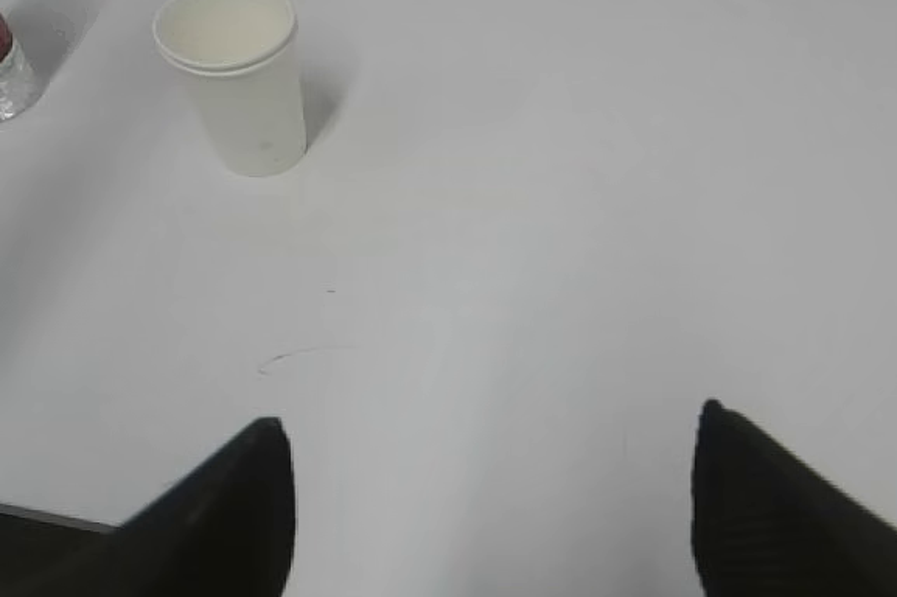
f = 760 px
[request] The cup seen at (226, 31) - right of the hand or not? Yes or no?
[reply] No.
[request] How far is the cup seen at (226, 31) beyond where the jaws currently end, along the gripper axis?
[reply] 36.3 centimetres.
